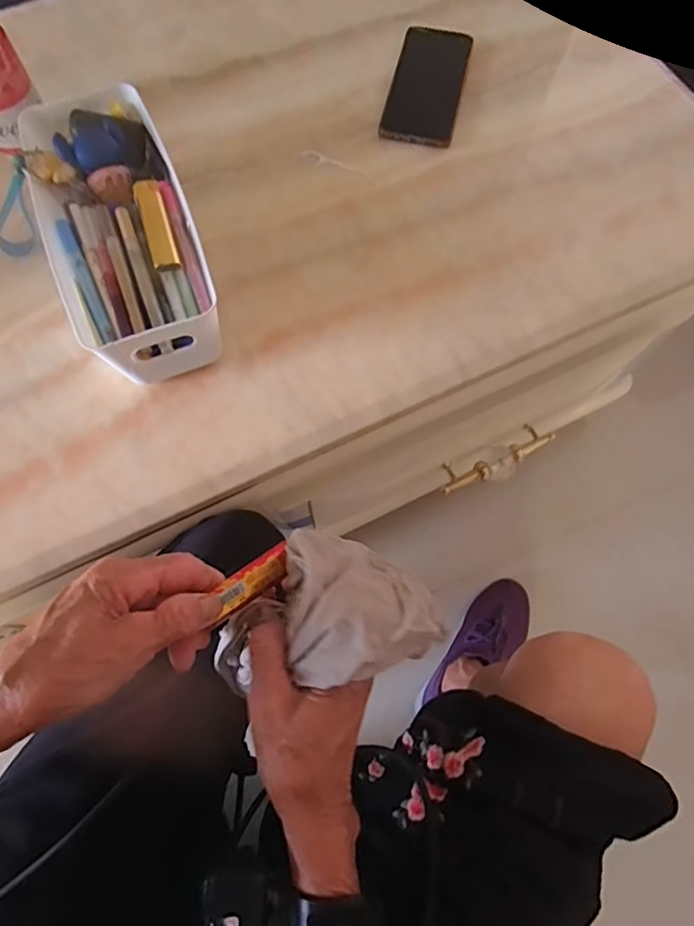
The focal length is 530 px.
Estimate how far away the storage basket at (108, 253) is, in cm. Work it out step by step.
Edge pixels: (76, 99), (165, 380)
True span across the view ~ 25.1 cm
Apparent span = sqrt((165 - 76)**2 + (380 - 99)**2) = 295 px
Distance from the camera = focal length * true span / apparent span = 530 * 25.1 / 295 = 45.1 cm
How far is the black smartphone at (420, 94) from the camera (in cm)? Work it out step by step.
Edge pixels: (439, 29), (413, 144)
True span across the view ~ 12.7 cm
Apparent span = sqrt((439 - 413)**2 + (144 - 29)**2) = 118 px
Distance from the camera = focal length * true span / apparent span = 530 * 12.7 / 118 = 57.0 cm
